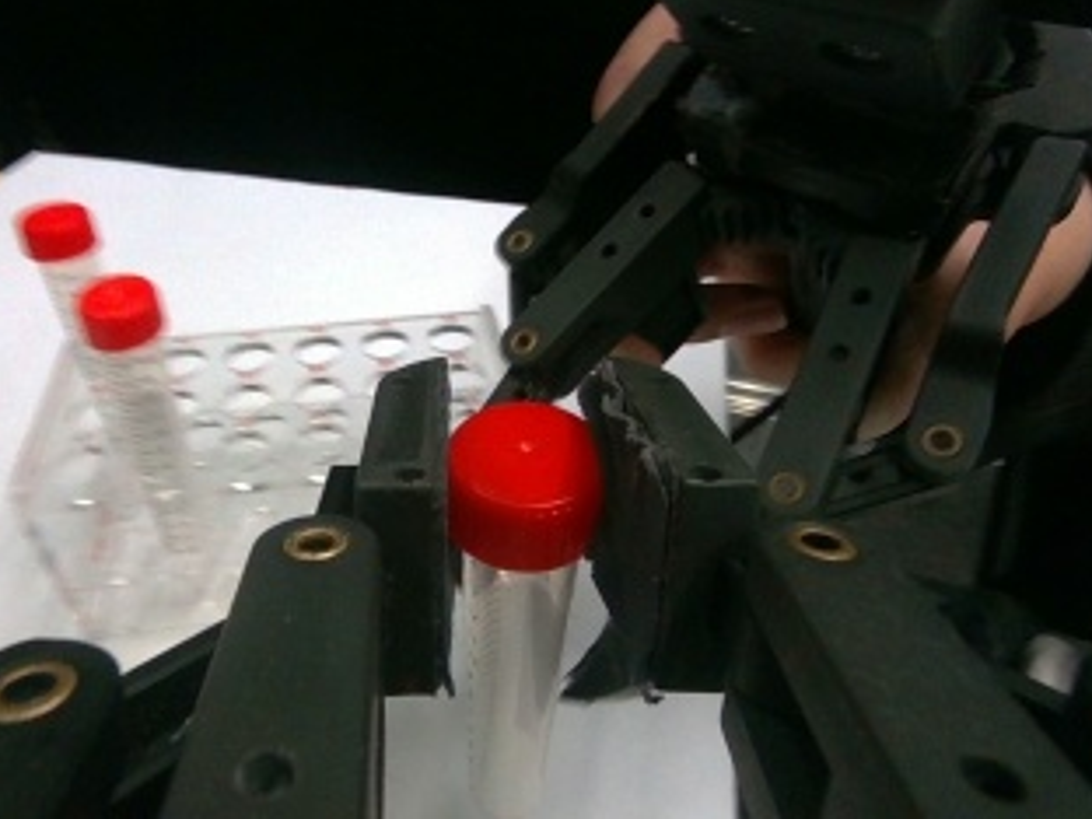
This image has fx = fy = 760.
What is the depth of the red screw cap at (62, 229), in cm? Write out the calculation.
Real size ≈ 2.0 cm
Endpoints: (22, 240), (89, 223)
Size in the image = √((89 - 22)² + (240 - 223)²) = 69 px
Depth = focal length · real size / size in the image = 760 · 2.0 / 69 = 22.0 cm
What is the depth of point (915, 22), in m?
0.106
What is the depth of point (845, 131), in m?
0.127
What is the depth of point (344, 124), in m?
1.081
